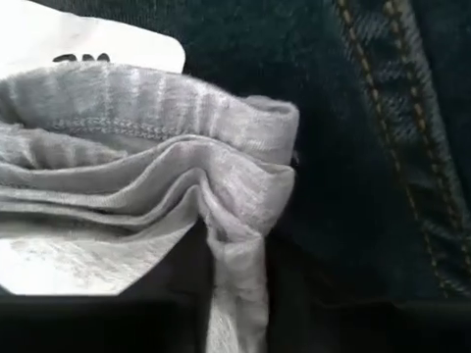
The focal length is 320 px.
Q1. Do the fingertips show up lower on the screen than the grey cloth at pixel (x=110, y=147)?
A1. yes

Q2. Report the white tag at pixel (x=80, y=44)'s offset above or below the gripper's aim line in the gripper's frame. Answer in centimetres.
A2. up by 6.1

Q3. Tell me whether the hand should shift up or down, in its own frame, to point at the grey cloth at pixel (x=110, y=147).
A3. up

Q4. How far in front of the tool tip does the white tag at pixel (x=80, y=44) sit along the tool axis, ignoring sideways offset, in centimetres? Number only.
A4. 3.5

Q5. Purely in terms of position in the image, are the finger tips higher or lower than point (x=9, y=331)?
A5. higher

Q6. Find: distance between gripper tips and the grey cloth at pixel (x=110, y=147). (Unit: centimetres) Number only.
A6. 5.0

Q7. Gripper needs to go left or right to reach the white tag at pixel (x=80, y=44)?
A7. left

